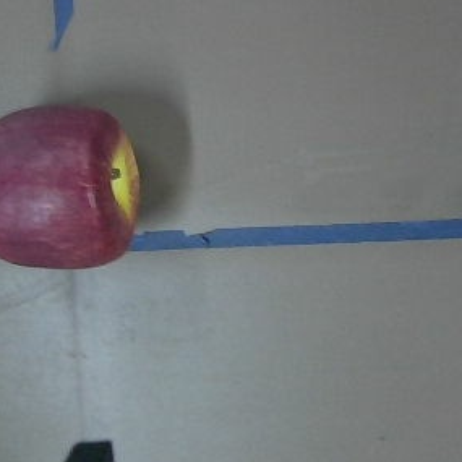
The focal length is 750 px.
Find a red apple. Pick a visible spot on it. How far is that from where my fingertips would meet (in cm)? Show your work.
Where the fingertips would meet: at (339, 453), depth ≈ 16.0 cm
Red apple: at (51, 177), depth ≈ 31.9 cm
Forward = object depth − fingertip depth = 31.9 − 16.0 = 15.9 cm
Right of the fingertips ≈ -11.0 cm
Down from the fingertips ≈ -5.9 cm
Total distance = √(forward² + right² + down²) = √(15.9² + (-11.0)² + (-5.9)²) = 20.2 cm
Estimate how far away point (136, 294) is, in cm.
39.1
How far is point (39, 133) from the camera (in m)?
0.32
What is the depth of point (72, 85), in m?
0.38
